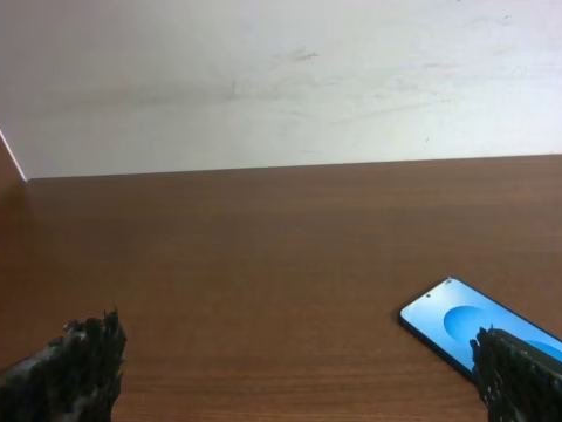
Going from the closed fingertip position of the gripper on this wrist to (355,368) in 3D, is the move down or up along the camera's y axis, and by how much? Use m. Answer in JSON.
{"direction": "down", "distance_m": 0.085}

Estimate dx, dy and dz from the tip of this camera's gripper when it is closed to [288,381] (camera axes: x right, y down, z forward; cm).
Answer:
(0.0, 9.2, 18.5)

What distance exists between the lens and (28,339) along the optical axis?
13.80 inches

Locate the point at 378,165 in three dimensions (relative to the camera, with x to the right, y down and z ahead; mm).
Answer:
(154, -71, 590)

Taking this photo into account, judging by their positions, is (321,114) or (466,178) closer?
(466,178)

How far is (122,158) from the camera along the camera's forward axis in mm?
656

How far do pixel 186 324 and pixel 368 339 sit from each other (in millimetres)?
160

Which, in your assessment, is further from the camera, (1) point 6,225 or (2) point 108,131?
(2) point 108,131

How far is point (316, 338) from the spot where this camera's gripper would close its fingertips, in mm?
229

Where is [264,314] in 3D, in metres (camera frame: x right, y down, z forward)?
(-0.015, 0.093, 0.343)

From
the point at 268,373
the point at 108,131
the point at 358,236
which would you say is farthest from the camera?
the point at 108,131

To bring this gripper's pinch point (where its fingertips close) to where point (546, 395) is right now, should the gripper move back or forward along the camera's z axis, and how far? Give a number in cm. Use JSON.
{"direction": "back", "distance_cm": 2.5}

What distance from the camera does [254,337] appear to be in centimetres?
32.1

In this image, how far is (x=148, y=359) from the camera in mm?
315

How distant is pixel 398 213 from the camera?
0.463 metres

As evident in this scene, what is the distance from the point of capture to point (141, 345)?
0.330 meters

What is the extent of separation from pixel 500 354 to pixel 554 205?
453mm

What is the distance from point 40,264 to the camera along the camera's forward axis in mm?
455

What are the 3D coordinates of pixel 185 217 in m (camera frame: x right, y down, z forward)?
(-0.126, 0.009, 0.514)

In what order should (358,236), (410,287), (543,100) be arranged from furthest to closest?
1. (543,100)
2. (358,236)
3. (410,287)

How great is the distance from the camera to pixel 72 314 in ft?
1.225

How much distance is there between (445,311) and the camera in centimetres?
30.8

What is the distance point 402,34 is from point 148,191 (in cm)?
43.4

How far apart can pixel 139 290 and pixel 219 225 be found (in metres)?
0.129

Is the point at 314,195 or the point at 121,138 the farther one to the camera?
the point at 121,138

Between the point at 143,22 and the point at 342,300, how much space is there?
468 mm

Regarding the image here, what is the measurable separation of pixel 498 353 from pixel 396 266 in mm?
298
